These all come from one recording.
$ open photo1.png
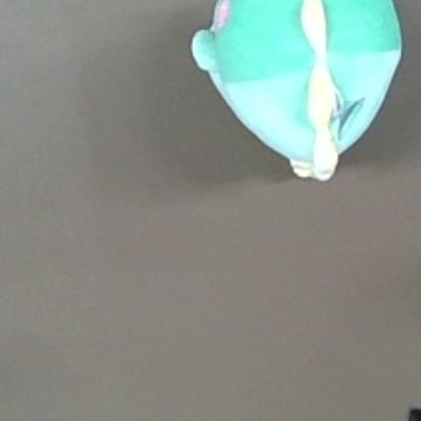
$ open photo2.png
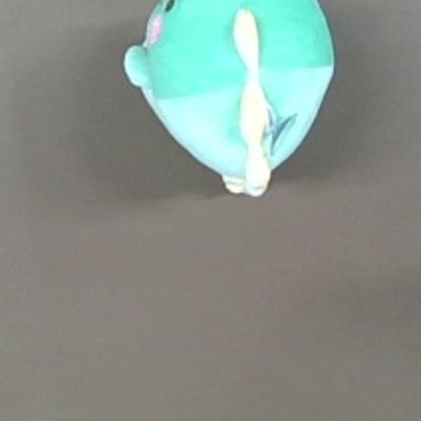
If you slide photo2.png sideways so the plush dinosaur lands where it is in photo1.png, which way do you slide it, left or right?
right

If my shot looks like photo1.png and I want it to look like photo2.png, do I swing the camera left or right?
right

